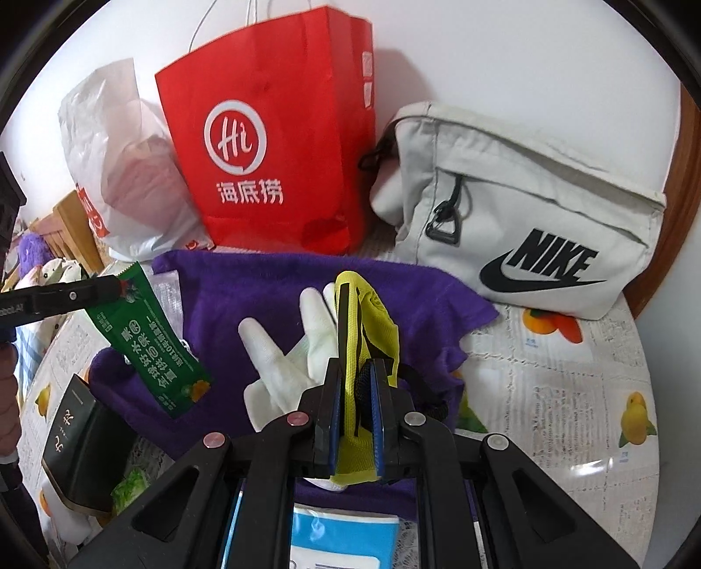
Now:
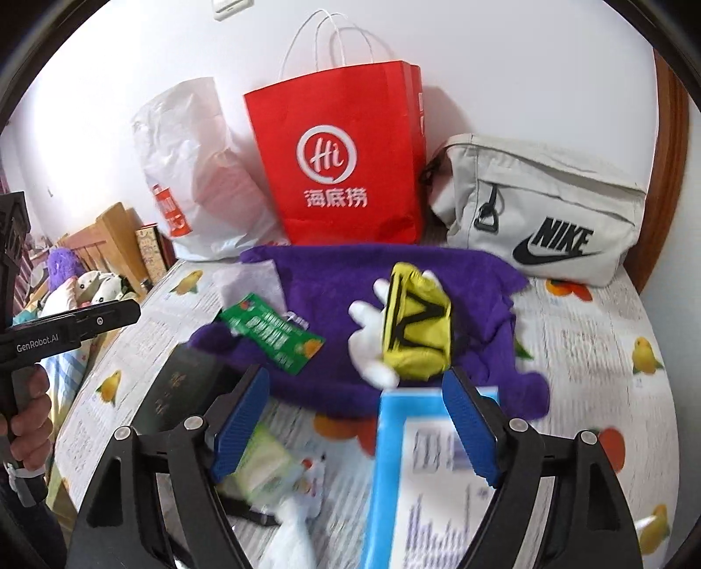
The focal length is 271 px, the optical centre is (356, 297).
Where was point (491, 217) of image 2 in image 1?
[451, 222]
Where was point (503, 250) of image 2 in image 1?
[466, 269]
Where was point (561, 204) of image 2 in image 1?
[556, 212]
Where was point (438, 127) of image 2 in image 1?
[396, 99]
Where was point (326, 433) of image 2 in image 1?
hidden
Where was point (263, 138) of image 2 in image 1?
[173, 123]
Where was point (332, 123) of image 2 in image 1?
[238, 97]
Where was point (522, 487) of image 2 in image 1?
on the gripper
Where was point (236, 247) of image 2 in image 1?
[153, 249]
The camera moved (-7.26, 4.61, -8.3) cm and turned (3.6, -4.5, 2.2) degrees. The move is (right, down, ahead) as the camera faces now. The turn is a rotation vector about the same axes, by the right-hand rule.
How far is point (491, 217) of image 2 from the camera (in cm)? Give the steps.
Same point in image 1: (451, 222)
Lens distortion: too large to triangulate
Depth ≈ 30.6 cm
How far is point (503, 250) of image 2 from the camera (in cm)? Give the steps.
Same point in image 1: (466, 269)
Lens distortion: too large to triangulate
Depth ≈ 31.6 cm
